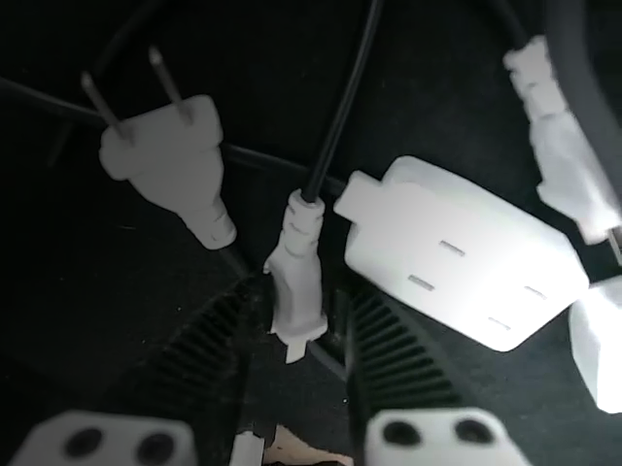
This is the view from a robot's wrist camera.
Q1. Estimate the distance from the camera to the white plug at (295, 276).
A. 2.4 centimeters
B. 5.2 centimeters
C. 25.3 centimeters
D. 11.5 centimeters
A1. D

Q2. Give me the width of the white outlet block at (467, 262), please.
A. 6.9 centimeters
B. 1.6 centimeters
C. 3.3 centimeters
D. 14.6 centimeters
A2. C

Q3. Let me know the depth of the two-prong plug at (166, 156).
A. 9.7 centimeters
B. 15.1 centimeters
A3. A

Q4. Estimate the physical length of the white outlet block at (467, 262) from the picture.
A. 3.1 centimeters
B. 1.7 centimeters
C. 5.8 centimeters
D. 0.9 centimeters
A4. C

